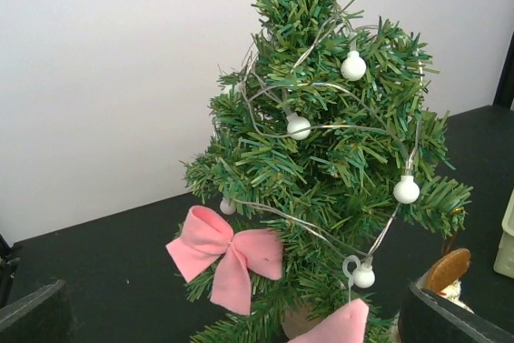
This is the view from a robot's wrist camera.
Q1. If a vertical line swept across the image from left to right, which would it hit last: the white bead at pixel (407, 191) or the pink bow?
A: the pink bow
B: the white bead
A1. B

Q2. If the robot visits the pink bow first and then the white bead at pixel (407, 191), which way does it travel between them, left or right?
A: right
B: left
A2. A

